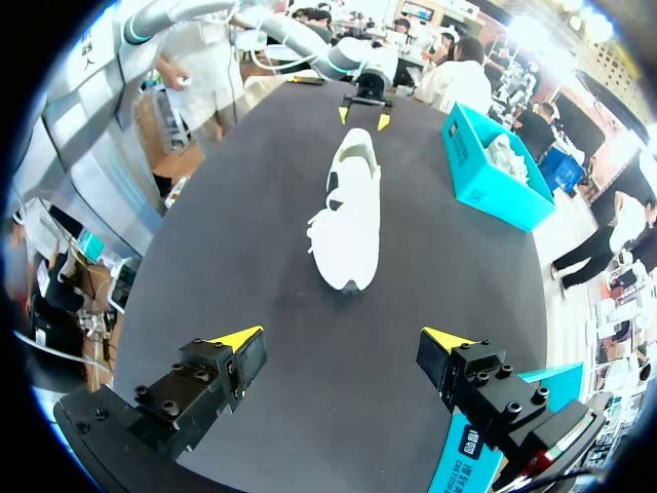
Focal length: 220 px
Ranking the spot at pixel 217,363 and the spot at pixel 493,264 by distance from the camera, which comes out farther? the spot at pixel 493,264
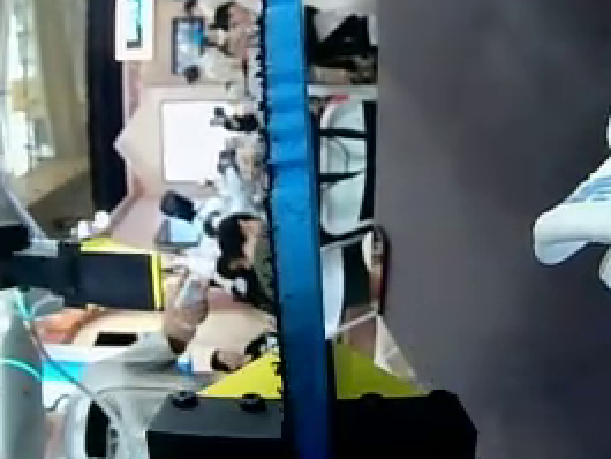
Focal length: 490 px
Ranking the spot at pixel 432,363 and the spot at pixel 575,303 by distance from the camera, which comes out farther? the spot at pixel 432,363
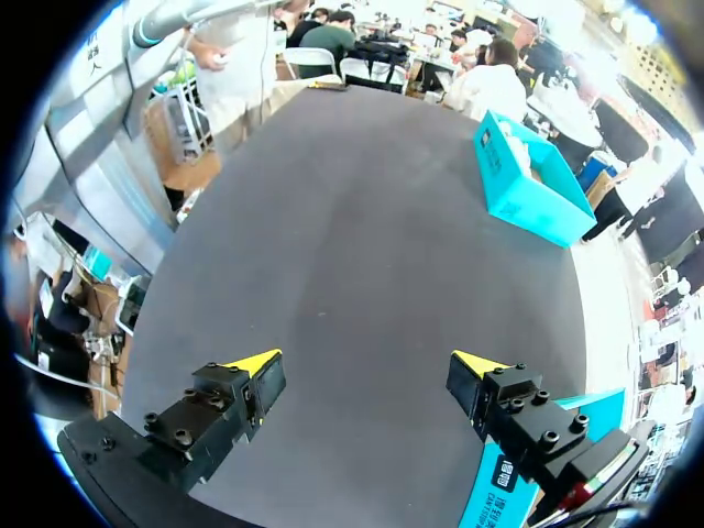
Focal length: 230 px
Ranking the spot at pixel 268,442 and the spot at pixel 403,252 by distance from the camera, which comes out farther? the spot at pixel 403,252
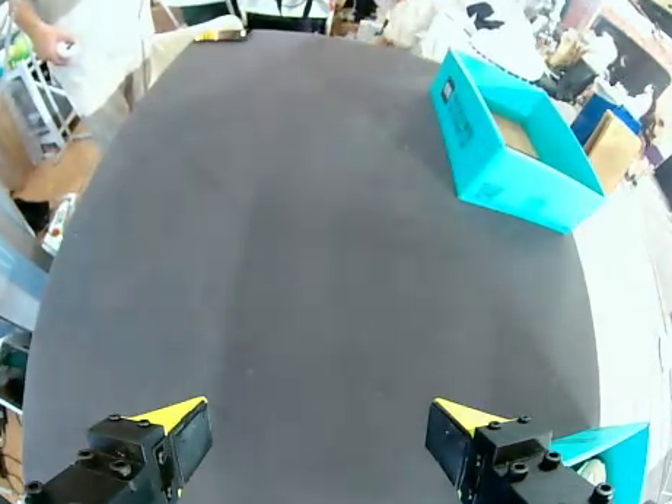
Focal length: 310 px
Ranking the spot at pixel 419,178 and the spot at pixel 267,440 by distance from the camera, which comes out farther? the spot at pixel 419,178
